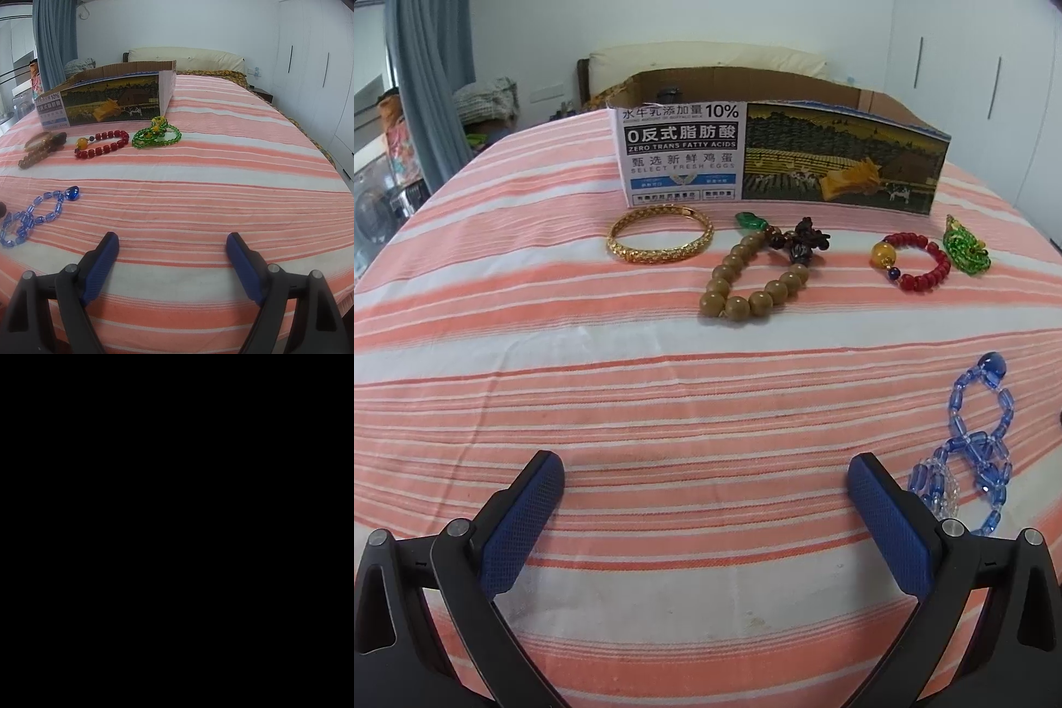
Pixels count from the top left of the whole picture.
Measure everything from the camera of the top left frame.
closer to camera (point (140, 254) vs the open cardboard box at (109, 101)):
point (140, 254)
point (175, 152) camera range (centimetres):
20.2
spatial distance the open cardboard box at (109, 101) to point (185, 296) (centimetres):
28.6
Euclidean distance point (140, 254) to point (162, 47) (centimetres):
257.4
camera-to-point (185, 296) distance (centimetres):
8.5
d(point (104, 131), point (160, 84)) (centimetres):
11.9
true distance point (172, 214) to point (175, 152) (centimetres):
9.1
